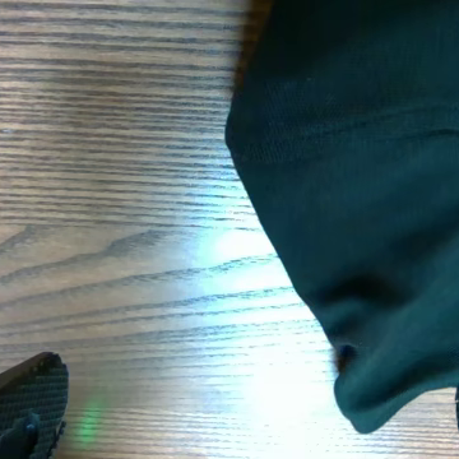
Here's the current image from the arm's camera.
the black fabric located at (449, 126) left or right of hand: right
Up/down (gripper camera) from the gripper's centerline to the black fabric located at (449, 126): up
remaining stroke from the fingertips to the black fabric located at (449, 126): 0.053 meters
